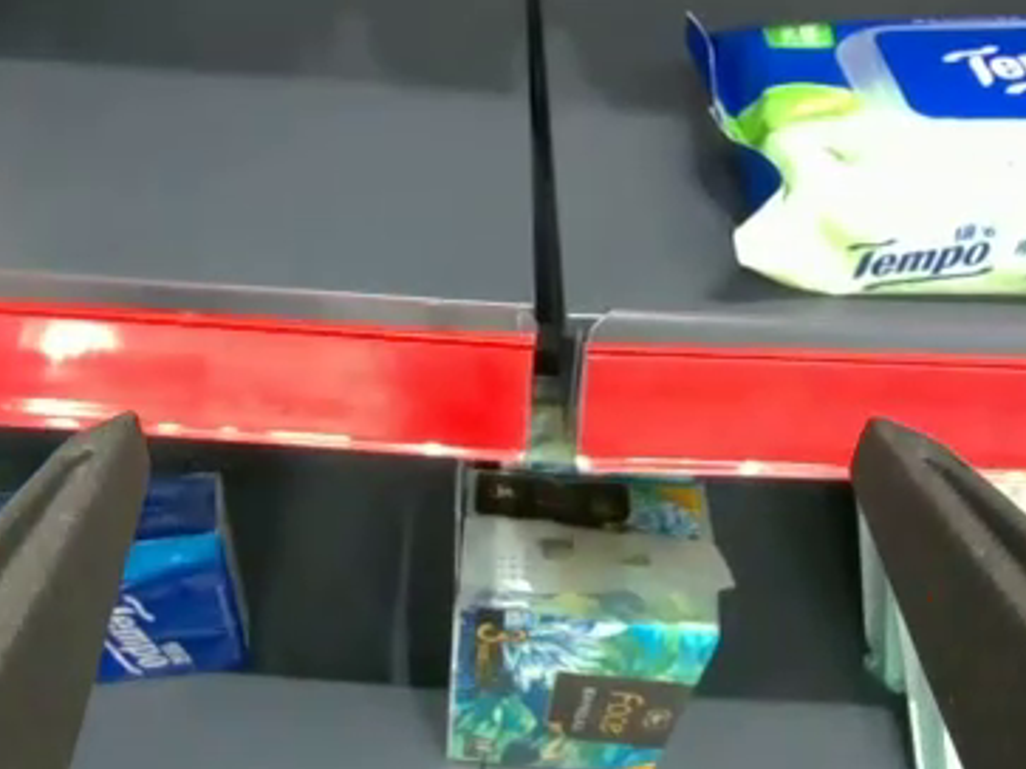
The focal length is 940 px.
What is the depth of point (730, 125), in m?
0.305
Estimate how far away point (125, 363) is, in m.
0.281
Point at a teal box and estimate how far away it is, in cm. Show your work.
Location: (586, 634)
Endpoints: (457, 613), (719, 633)
Size in the image = sqrt((719 - 457)^2 + (633 - 613)^2) = 263 px
Real size ≈ 13.0 cm
Distance = focal length * real size / size in the image = 940 * 13.0 / 263 = 46.5 cm
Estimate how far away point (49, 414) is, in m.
0.289
